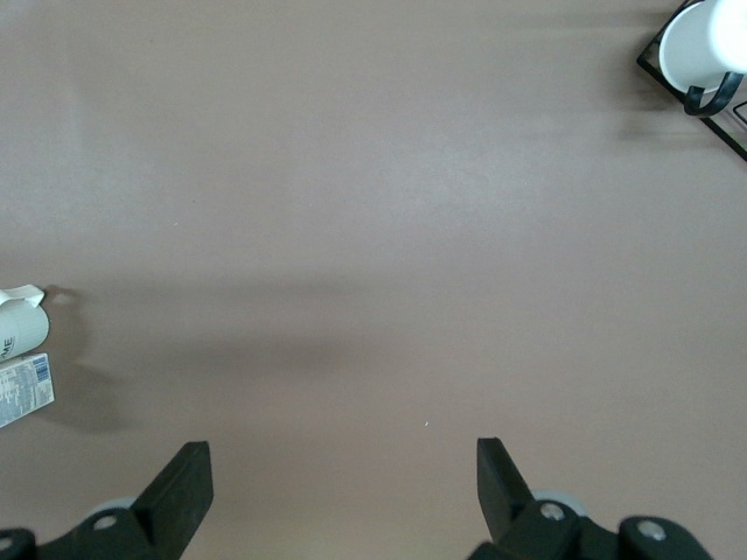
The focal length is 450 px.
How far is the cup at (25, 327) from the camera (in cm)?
60.4
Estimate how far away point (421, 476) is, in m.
0.648
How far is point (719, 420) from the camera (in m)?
0.626
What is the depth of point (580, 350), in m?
0.617
